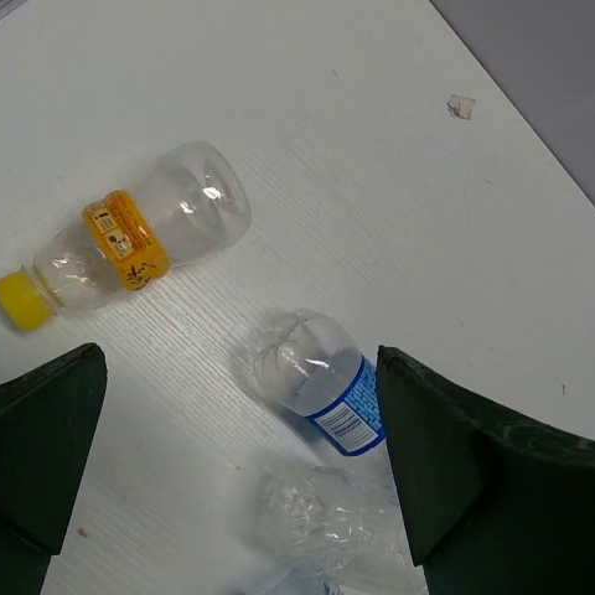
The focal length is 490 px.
**Question:** In a per-half count of items, which half's total, left or right, does the yellow-capped bottle seen at (135,242) not add to?
**Answer:** right

**Question:** If the arm must stay on the far side of the blue-labelled bottle seen at (321,384) from the yellow-capped bottle seen at (135,242), which side of the blue-labelled bottle seen at (321,384) should it be on, right or left?
**Answer:** right

**Question:** Which sideways error, right or left from the camera's view, does the blue-labelled bottle seen at (321,384) have when the gripper is the reference?
**Answer:** right

**Question:** If a loop walks image rows from top to bottom, which of the blue-labelled bottle seen at (321,384) or the yellow-capped bottle seen at (135,242) does it hit last?
**Answer:** the blue-labelled bottle

